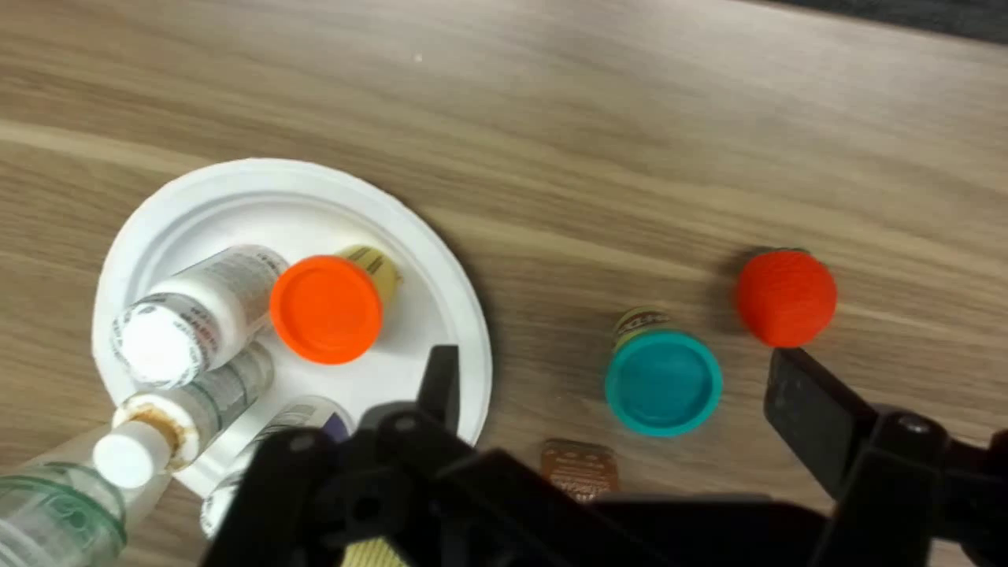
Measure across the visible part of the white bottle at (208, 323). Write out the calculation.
Actual span: about 4.5 cm
Endpoints: (182, 271), (227, 362)
Apparent span = sqrt((227 - 182)^2 + (362 - 271)^2) = 102 px
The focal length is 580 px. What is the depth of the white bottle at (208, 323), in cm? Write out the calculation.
Depth = focal length * actual span / apparent span = 580 * 4.5 / 102 = 25.6 cm
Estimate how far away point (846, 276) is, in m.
0.290
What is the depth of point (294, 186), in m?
0.281
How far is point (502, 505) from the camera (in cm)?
8.5
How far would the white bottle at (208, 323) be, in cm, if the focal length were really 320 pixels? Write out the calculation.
Depth = focal length * actual span / apparent span = 320 * 4.5 / 102 = 14.1 cm
